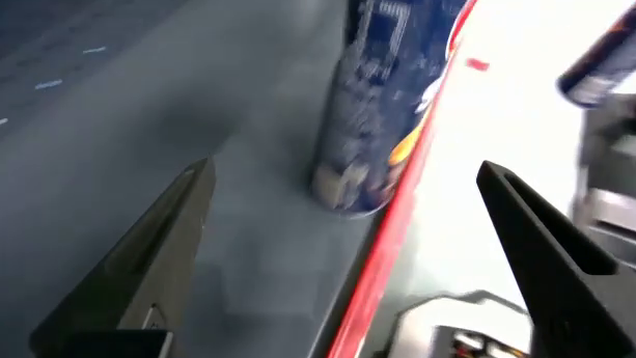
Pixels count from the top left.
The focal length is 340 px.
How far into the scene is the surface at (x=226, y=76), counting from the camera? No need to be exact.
Its depth is about 34 centimetres.
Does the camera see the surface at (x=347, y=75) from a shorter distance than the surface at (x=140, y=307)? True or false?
false
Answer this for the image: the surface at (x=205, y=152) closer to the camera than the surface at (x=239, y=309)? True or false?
false
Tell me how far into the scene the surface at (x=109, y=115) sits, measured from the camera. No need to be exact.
30 centimetres.
